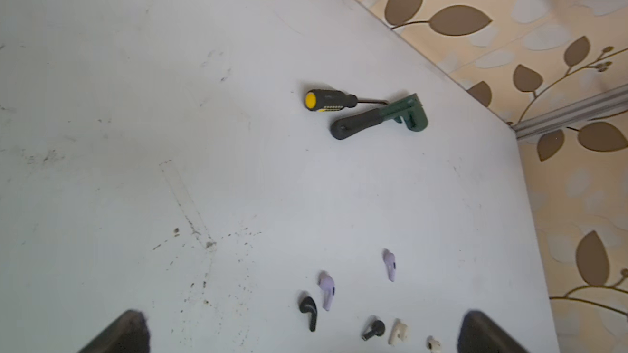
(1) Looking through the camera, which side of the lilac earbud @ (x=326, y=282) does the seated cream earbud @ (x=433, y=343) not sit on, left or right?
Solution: left
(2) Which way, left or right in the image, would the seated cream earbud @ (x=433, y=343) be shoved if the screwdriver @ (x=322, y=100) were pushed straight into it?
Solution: right
